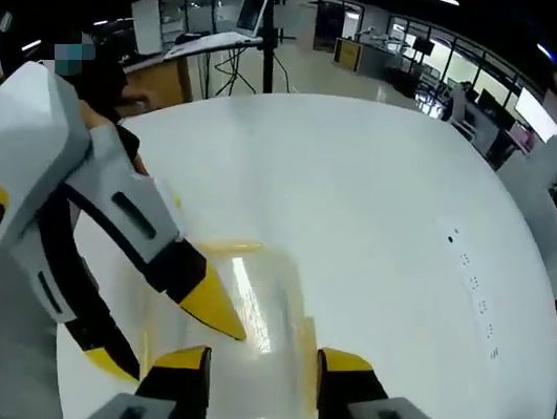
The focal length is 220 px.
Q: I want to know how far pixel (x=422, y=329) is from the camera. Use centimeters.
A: 18.8
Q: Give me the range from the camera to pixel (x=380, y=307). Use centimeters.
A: 20.4
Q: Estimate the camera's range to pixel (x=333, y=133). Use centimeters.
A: 41.8
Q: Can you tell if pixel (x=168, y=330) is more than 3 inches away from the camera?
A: Yes
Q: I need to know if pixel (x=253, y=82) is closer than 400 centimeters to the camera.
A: Yes
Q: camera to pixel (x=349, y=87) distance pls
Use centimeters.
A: 289.9
